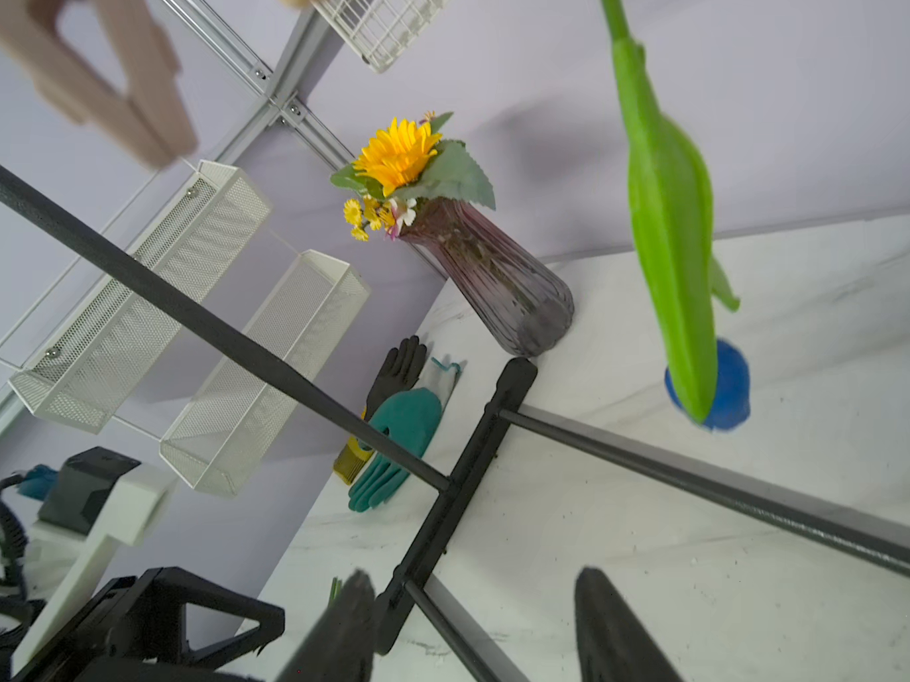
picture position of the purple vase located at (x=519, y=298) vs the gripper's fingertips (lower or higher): higher
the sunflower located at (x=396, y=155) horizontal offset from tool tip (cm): left by 6.3
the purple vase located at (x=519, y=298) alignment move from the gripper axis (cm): right by 5.1; down by 9.2
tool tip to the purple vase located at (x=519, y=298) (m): 0.408
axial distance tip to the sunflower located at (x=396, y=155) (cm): 32.1
